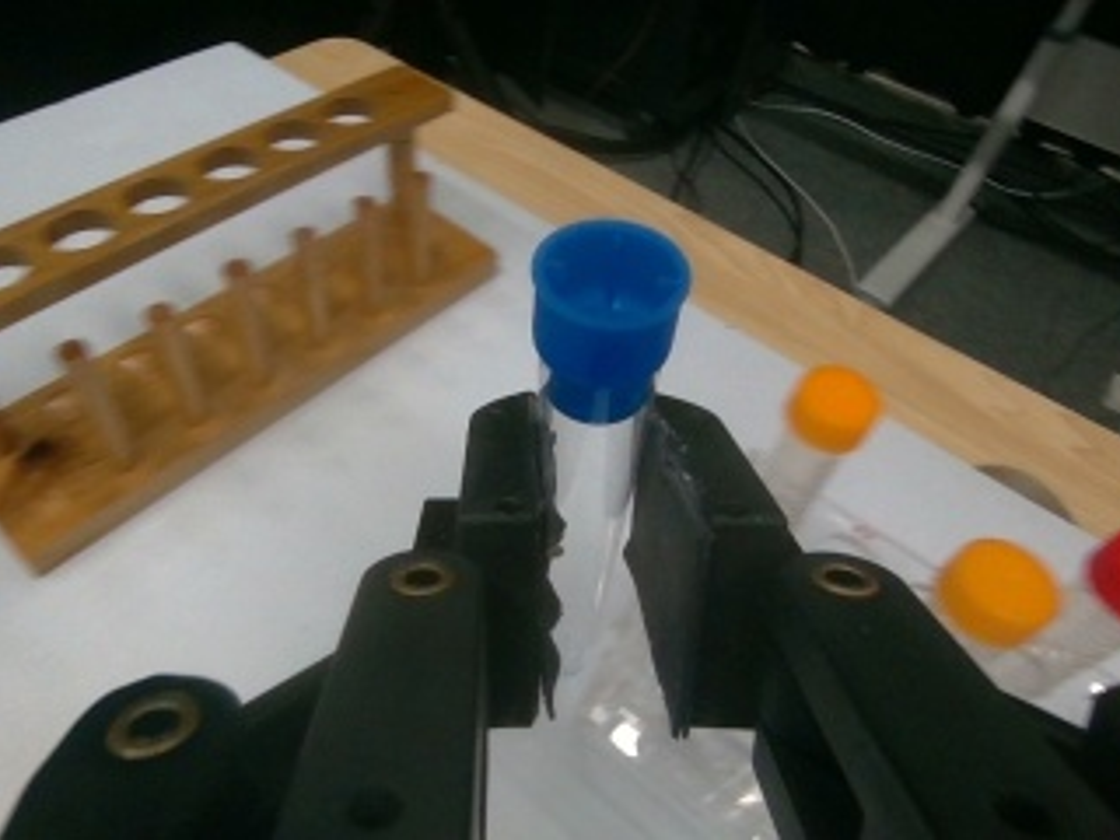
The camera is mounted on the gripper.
Prompt: Should a gripper that must stay clear of the orange-capped tube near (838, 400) avoid moving left from the blue cap near (610, 271), as seen by the camera? Format: JSON
Response: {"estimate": "no"}

Prompt: Where should a robot be, left or right of the wooden rack near (64, 460), to push it away from the side edge of the picture it's nearest? Format: JSON
Response: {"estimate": "left"}

Prompt: With pixel x increasing to the right, is the image centre's x minus the orange-capped tube's x-coordinate positive or negative? Format: JSON
Response: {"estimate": "negative"}

Prompt: Rebuilding this photo as paper cutout layers, should the blue cap near (610, 271) be placed behind the orange-capped tube? Format: JSON
Response: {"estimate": "no"}

Prompt: Would it be accurate to say the orange-capped tube is farther from the camera than the blue cap near (610, 271)? Format: JSON
Response: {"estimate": "yes"}

